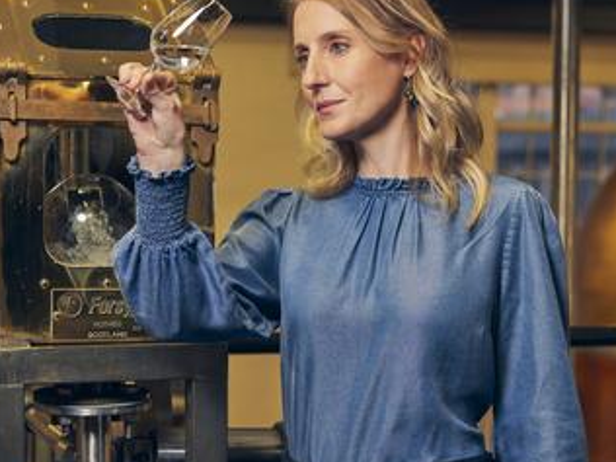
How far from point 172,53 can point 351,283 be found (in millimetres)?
286

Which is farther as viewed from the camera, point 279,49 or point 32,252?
point 279,49

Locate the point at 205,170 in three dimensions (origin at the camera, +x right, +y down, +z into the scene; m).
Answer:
(-0.11, -0.06, 1.69)

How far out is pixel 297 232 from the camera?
1659 mm

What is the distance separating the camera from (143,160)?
1568mm

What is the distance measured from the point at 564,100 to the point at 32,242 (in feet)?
4.71

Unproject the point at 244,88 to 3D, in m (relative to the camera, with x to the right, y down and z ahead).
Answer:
(-0.30, -0.67, 7.68)

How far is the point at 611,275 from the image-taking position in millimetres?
5106

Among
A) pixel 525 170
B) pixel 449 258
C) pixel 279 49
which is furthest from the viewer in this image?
pixel 525 170

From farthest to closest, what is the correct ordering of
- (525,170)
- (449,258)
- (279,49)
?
(525,170) > (279,49) > (449,258)

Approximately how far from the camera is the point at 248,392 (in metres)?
7.75

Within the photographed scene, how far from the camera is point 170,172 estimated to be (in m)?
1.57

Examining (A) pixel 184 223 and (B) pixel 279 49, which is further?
(B) pixel 279 49

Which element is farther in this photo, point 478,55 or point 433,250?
point 478,55

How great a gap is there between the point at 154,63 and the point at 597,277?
3.75 meters

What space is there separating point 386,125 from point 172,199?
228 mm

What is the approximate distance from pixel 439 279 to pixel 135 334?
335 mm

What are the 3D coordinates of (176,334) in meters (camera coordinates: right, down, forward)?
(-0.13, 0.10, 1.63)

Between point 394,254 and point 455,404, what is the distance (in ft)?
0.52

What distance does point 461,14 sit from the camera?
276 inches

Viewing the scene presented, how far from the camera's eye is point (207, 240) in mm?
1643

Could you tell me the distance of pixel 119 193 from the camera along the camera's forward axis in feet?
5.61

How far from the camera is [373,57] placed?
1570 millimetres
